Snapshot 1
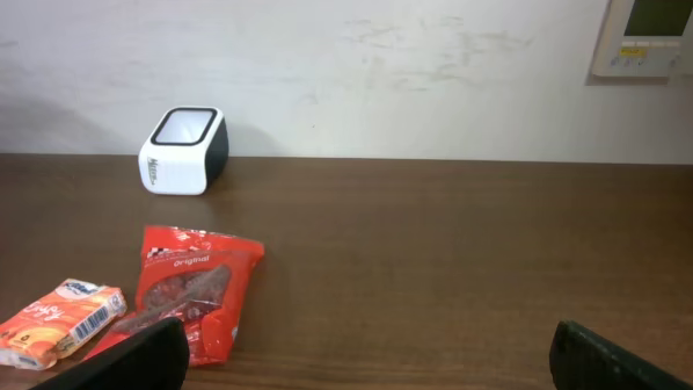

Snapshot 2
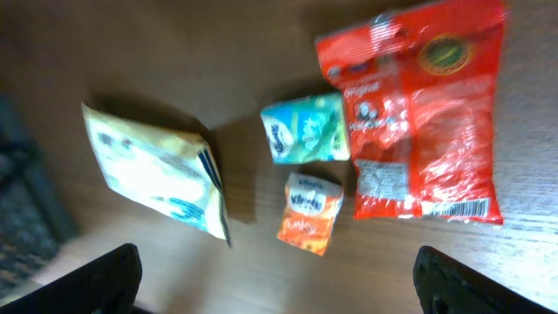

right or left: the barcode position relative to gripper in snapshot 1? left
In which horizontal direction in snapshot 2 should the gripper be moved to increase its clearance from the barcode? left
